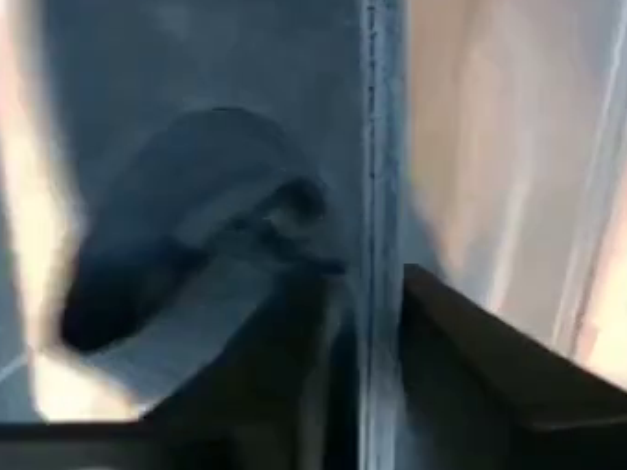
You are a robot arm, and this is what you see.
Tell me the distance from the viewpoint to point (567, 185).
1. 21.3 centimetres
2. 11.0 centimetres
1. 21.3 centimetres

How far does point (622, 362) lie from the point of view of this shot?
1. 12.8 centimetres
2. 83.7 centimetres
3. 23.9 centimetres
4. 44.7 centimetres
3. 23.9 centimetres

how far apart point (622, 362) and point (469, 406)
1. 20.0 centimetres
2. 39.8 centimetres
1. 20.0 centimetres

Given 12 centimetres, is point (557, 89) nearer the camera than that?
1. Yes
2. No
2. No

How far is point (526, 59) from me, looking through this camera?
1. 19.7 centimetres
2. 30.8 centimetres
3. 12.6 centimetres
1. 19.7 centimetres

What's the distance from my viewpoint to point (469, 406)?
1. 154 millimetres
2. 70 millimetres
2. 70 millimetres

